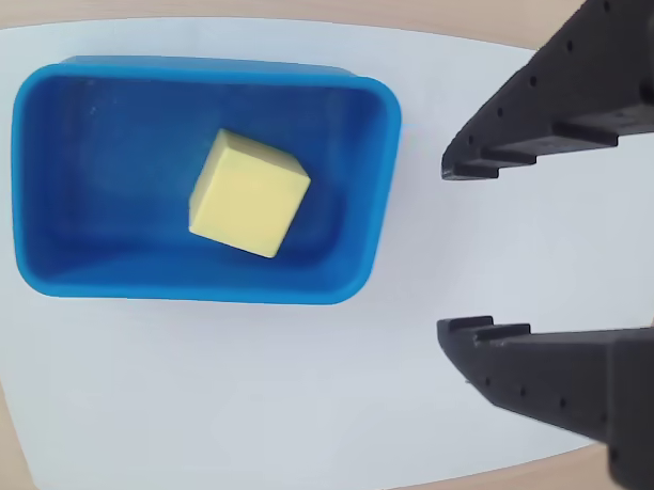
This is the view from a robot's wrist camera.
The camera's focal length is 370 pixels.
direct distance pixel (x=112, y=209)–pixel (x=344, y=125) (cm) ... 15.5
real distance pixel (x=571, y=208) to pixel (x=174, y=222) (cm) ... 28.7
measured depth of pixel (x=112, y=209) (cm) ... 22.7
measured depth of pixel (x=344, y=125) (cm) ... 23.7
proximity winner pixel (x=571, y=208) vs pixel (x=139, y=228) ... pixel (x=139, y=228)
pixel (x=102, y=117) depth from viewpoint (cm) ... 21.3
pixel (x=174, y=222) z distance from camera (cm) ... 23.5
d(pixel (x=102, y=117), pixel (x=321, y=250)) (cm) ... 15.4
